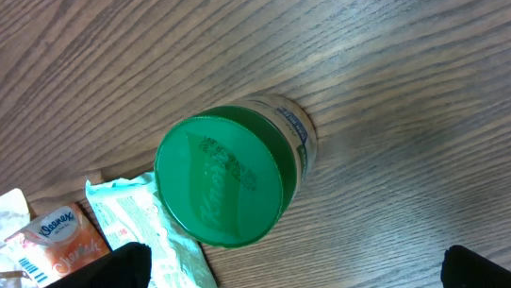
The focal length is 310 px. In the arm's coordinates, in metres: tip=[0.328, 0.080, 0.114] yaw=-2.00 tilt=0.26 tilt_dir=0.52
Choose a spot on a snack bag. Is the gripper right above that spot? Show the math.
Snack bag: pixel (57, 244)
Going straight down, the gripper lands at: (336, 151)
Gap right in the picture ≈ -0.219 m
Gap up in the picture ≈ -0.085 m
Picture right, in the arm's axes = (cos(yaw), sin(yaw)) = (cos(-2.00), sin(-2.00)) = (-0.416, -0.909)
Picture up, in the arm's axes = (-sin(yaw), cos(yaw)) = (0.909, -0.416)
Move = gap right * picture right + gap up * picture up = -0.219 * (-0.416, -0.909) + (-0.085) * (0.909, -0.416) = (0.014, 0.234) m
New position = tip + move = (0.328, 0.080) + (0.014, 0.234) = (0.342, 0.314) m
Distance to move = sqrt(0.014^2 + 0.234^2) = 0.234 m
Lined up (within 0.02 m)? 0.234 >= 0.02, so no
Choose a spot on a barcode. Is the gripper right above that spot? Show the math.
Barcode: pixel (31, 268)
Going straight down, the gripper lands at: (336, 151)
Gap right in the picture ≈ -0.229 m
Gap up in the picture ≈ -0.099 m
Picture right, in the arm's axes = (cos(yaw), sin(yaw)) = (cos(-2.00), sin(-2.00)) = (-0.416, -0.909)
Picture up, in the arm's axes = (-sin(yaw), cos(yaw)) = (0.909, -0.416)
Move = gap right * picture right + gap up * picture up = -0.229 * (-0.416, -0.909) + (-0.099) * (0.909, -0.416) = (0.005, 0.249) m
New position = tip + move = (0.328, 0.080) + (0.005, 0.249) = (0.333, 0.329) m
Distance to move = sqrt(0.005^2 + 0.249^2) = 0.249 m
Lined up (within 0.02 m)? 0.249 >= 0.02, so no
